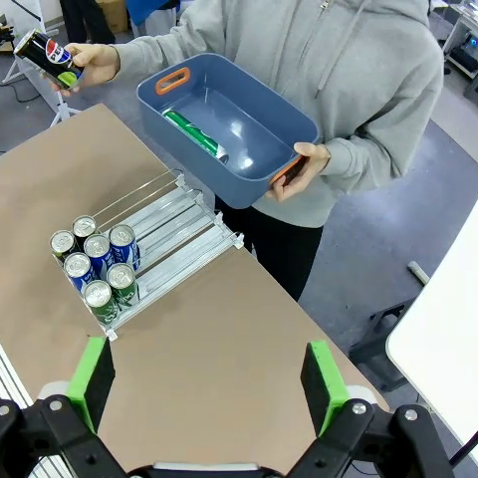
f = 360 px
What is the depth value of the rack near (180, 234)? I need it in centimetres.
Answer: 85.2 cm
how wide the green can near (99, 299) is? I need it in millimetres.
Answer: 48 mm
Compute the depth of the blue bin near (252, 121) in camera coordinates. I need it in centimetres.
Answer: 66.1 cm
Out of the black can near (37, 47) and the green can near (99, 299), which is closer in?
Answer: the black can
